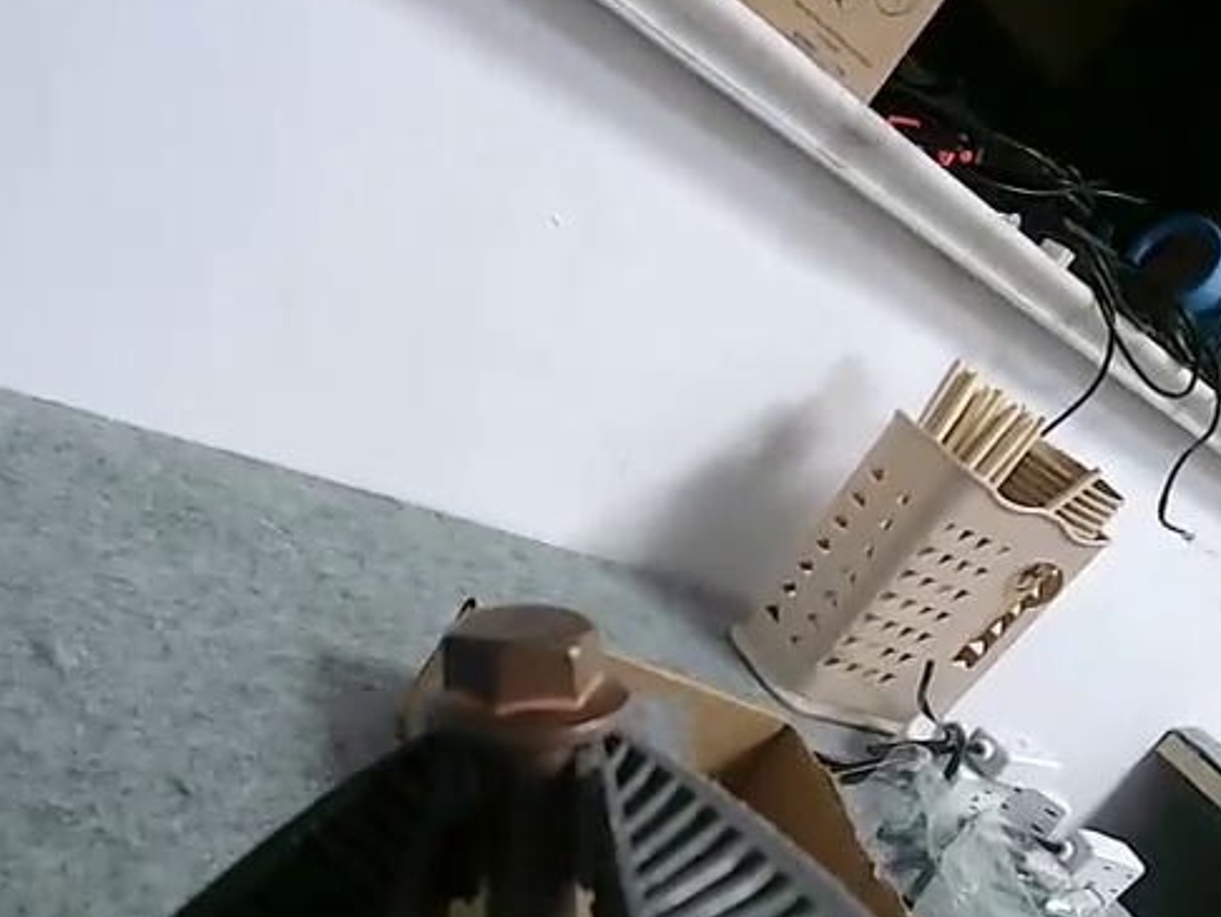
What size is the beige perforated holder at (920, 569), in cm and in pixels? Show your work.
Actual span ~ 15.9 cm
Edge pixels: (823, 715), (994, 488)
Span in pixels = sqrt((994 - 823)**2 + (715 - 488)**2) = 284 px
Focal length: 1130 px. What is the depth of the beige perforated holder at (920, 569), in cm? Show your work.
Depth = focal length * actual span / span in pixels = 1130 * 15.9 / 284 = 63.3 cm
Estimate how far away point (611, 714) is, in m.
0.116
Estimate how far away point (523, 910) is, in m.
0.114
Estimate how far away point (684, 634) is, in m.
0.621
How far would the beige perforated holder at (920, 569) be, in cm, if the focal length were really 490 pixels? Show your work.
Depth = focal length * actual span / span in pixels = 490 * 15.9 / 284 = 27.4 cm
